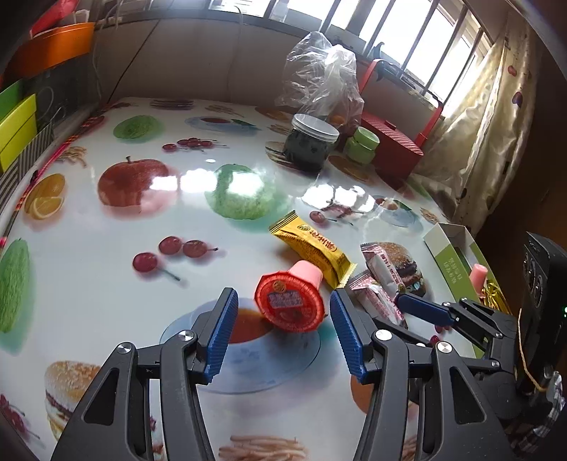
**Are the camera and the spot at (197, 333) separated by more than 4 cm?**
Yep.

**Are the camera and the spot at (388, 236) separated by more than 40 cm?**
Nope.

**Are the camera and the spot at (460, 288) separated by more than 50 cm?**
Nope.

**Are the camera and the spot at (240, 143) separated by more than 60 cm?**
Nope.

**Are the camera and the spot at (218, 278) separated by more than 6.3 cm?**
Yep.

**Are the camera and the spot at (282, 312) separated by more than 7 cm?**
Yep.

